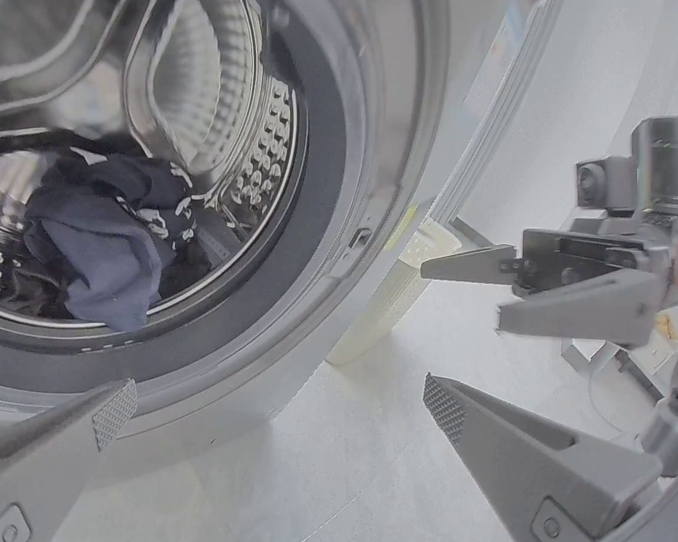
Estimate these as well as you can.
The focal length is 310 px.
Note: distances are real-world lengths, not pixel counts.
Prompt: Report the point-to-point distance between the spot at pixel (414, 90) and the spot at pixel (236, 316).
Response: About 23.2 centimetres.

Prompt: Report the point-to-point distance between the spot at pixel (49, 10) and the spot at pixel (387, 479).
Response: About 91.7 centimetres.

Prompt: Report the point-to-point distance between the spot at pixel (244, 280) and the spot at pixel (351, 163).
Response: About 15.7 centimetres.

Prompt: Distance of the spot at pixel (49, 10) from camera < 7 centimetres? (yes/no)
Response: No.

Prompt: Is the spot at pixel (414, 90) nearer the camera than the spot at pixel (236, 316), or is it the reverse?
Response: It's the spot at pixel (414, 90).

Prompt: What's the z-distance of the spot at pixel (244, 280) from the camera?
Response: Depth: 28.4 centimetres.

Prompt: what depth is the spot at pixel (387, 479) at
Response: About 60.3 centimetres.

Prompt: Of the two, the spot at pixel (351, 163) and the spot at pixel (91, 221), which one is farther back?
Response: The spot at pixel (91, 221) lies farther out.

